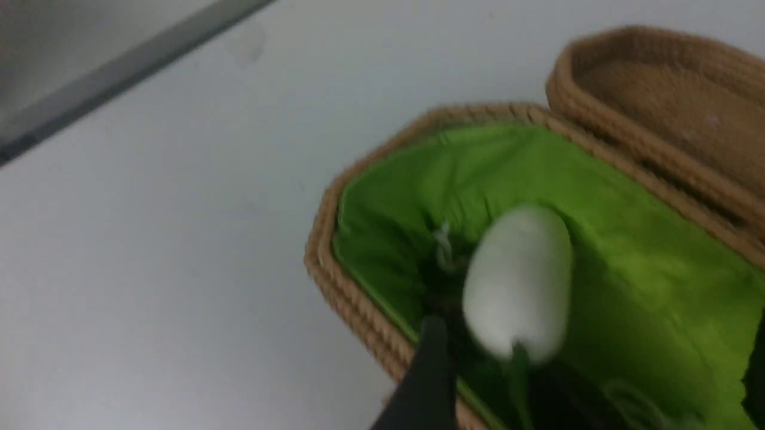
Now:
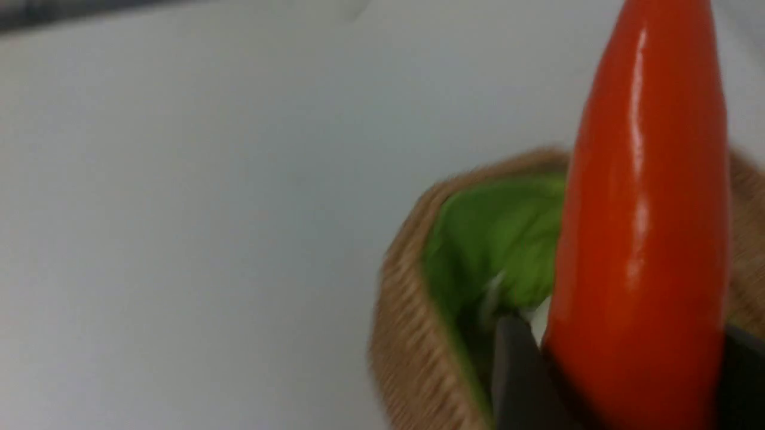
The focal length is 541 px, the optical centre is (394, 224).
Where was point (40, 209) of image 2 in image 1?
[30, 313]
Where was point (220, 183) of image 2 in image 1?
[174, 231]
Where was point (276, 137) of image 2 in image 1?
[212, 169]
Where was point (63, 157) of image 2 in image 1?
[36, 260]
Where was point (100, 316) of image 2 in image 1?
[104, 390]
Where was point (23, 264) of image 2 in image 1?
[29, 367]
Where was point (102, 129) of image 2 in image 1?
[61, 221]
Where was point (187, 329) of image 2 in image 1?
[180, 376]
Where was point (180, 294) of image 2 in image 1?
[166, 346]
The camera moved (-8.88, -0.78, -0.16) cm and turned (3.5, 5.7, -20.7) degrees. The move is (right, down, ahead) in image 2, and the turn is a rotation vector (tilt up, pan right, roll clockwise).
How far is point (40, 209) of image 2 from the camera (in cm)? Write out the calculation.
Same point in image 1: (30, 313)
Lens distortion: small
Without the rotation = (30, 313) rotated by (-3.5, -5.7, 20.7) degrees = (-70, 198)
Shift in x = -70 - 40 = -110 px
Pixels from centre = -70 - 394 = -464 px
Depth = (focal length * move right - pixels from centre * move ahead) / shift = (541 * (-8.88) - (-464) * (-0.16)) / (-110) = (-4804.08 - 74.24) / (-110) = -4878.32 / (-110) = 44.3 cm
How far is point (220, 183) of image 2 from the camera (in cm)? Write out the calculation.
Same point in image 1: (174, 231)
Lens distortion: small
Without the rotation = (174, 231) rotated by (-3.5, -5.7, 20.7) degrees = (117, 173)
Shift in x = 117 - 220 = -103 px
Pixels from centre = 117 - 394 = -277 px
Depth = (focal length * move right - pixels from centre * move ahead) / shift = (541 * (-8.88) - (-277) * (-0.16)) / (-103) = (-4804.08 - 44.32) / (-103) = -4848.4 / (-103) = 47.1 cm
